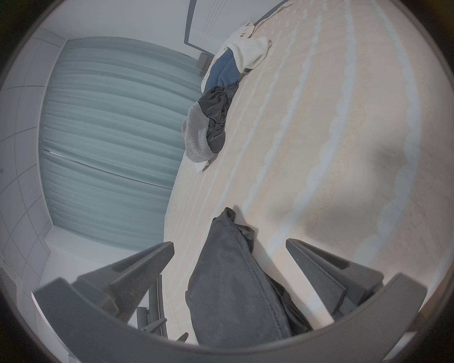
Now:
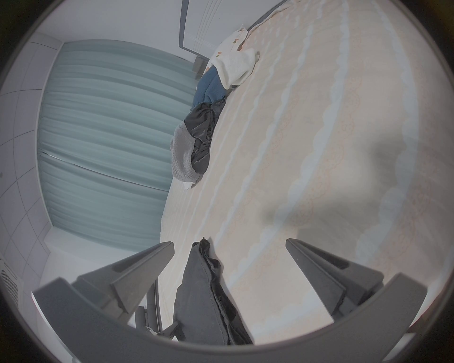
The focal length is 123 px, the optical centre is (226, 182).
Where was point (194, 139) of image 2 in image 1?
[208, 119]
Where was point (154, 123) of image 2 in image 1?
[158, 119]
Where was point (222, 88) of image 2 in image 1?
[236, 71]
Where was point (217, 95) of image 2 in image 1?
[230, 79]
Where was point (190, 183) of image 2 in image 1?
[203, 164]
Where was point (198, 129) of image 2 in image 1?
[212, 110]
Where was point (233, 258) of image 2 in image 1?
[272, 221]
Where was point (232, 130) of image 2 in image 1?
[251, 103]
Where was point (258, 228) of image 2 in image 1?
[303, 174]
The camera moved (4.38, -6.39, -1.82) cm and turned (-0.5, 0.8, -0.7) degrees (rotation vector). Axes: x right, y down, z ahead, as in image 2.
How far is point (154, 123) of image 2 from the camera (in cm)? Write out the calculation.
Match in image 1: (158, 119)
Lens distortion: too large to triangulate
Estimated depth ≈ 124.9 cm
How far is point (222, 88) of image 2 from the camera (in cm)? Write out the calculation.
Match in image 1: (236, 71)
Lens distortion: too large to triangulate
Estimated depth ≈ 32.7 cm
